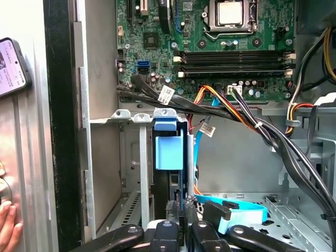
* **depth to the phone at (11, 65):** 0.31 meters
* **the green motherboard at (220, 58) distance from lens:** 0.28 meters
* **depth order the disk at (169, 150) vs the grey metal drive cage at (131, 157) - farther:** the grey metal drive cage
* **the point at (182, 46) camera range:** 0.29 meters
* **d(the disk at (169, 150), the green motherboard at (220, 58)):** 0.18 meters
* **range offset the point at (36, 96) behind the point at (65, 86):** 0.18 meters
* **the point at (134, 200) camera distance:** 0.28 meters
* **larger camera distance the point at (122, 38) or the point at (140, 80):** the point at (122, 38)
